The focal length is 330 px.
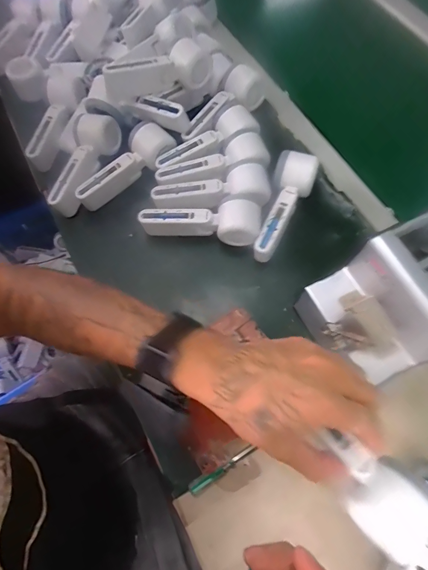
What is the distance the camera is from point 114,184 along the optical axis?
1.565ft

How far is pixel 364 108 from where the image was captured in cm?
101.3

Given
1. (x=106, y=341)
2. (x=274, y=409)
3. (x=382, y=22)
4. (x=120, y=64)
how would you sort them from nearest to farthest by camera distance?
(x=274, y=409)
(x=106, y=341)
(x=120, y=64)
(x=382, y=22)

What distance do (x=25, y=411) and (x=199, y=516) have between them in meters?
0.28

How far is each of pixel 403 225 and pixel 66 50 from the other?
54.1cm

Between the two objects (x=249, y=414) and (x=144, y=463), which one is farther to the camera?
(x=144, y=463)

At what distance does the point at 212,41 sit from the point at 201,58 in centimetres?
11.3

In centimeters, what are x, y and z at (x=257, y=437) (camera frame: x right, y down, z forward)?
(3.3, 11.5, 24.4)

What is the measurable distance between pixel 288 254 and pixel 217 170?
15.7cm

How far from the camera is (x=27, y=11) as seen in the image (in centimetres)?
47.6

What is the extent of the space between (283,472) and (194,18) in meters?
0.67

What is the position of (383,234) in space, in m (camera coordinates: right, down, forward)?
(0.159, -0.048, 0.306)

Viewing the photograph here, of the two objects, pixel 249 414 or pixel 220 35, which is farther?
pixel 220 35

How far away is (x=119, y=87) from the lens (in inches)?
17.28

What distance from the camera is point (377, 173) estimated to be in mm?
1152

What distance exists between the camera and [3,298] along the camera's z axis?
0.948ft

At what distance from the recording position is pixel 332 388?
0.23 meters

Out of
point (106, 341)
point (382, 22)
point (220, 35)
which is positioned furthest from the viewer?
point (382, 22)

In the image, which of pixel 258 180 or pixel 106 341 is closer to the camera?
pixel 106 341

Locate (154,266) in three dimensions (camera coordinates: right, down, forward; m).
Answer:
(-0.092, -0.029, 0.500)

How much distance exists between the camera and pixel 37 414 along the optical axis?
0.46m

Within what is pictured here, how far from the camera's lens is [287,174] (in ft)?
1.46

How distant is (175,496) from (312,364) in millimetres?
247
